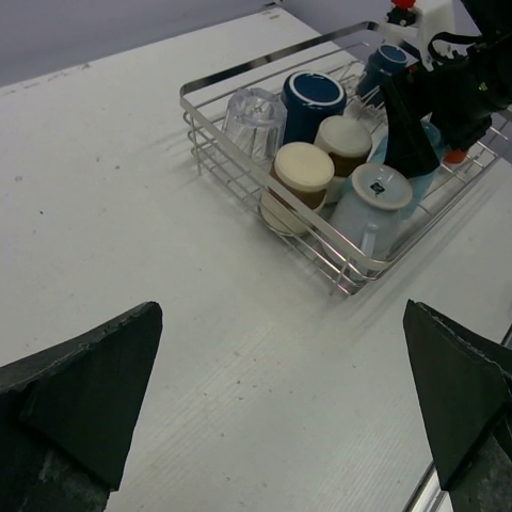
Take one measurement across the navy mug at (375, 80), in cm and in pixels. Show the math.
True size ~ 9.5 cm
Endpoints: (362, 100), (398, 47)
Apparent size = sqrt((398 - 362)**2 + (100 - 47)**2) = 64 px
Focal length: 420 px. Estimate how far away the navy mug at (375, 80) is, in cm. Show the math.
Distance from the camera = focal length * true size / apparent size = 420 * 9.5 / 64 = 62.3 cm
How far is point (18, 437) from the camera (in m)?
0.08
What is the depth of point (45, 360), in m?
0.10
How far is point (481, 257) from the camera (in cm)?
58.5
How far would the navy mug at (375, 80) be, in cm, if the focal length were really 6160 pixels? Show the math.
Distance from the camera = focal length * true size / apparent size = 6160 * 9.5 / 64 = 914.4 cm
